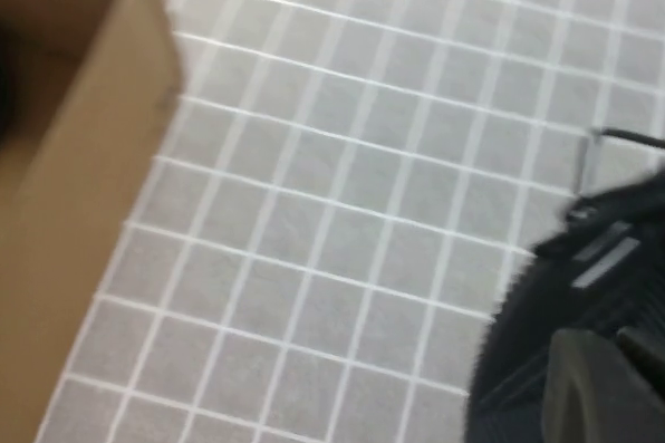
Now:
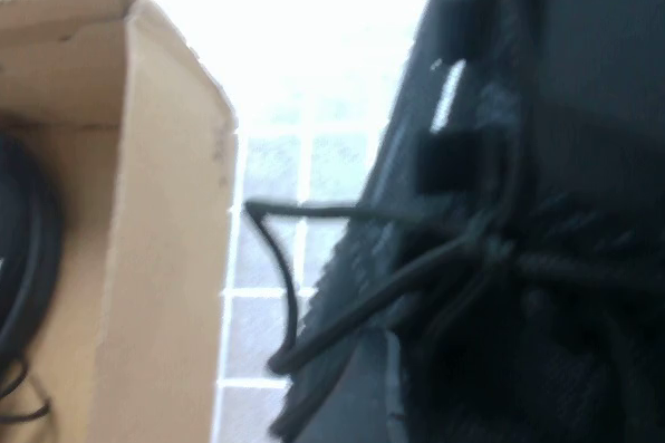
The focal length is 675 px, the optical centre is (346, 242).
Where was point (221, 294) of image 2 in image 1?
[124, 223]
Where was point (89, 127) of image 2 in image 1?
[54, 54]
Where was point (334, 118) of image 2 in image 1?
[266, 114]
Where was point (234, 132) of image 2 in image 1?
[180, 96]
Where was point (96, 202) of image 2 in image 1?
[39, 116]
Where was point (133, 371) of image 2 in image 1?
[33, 238]
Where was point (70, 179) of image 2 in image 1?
[23, 90]
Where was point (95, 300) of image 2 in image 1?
[9, 196]
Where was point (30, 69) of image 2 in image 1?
out of view
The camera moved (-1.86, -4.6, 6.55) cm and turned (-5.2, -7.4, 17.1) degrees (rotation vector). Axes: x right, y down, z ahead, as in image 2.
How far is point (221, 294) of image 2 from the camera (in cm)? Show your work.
In image 1: (124, 223)
Lens distortion: small
Without the rotation = (124, 223) rotated by (5.2, 7.4, -17.1) degrees = (211, 215)
Parallax in y = 215 - 294 = -79 px
Pixels from centre = 215 - 242 = -27 px
Depth = (focal length * move down - pixels from centre * move ahead) / parallax = (675 * (-4.6) - (-27) * 6.55) / (-79) = (-3105 - (-176.85)) / (-79) = -2928.15 / (-79) = 37.1 cm
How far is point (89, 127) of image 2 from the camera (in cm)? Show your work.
In image 1: (54, 54)
Lens distortion: small
Without the rotation = (54, 54) rotated by (5.2, 7.4, -17.1) degrees = (97, 79)
Parallax in y = 79 - 127 = -48 px
Pixels from centre = 79 - 242 = -163 px
Depth = (focal length * move down - pixels from centre * move ahead) / parallax = (675 * (-4.6) - (-163) * 6.55) / (-48) = (-3105 - (-1067.65)) / (-48) = -2037.35 / (-48) = 42.4 cm
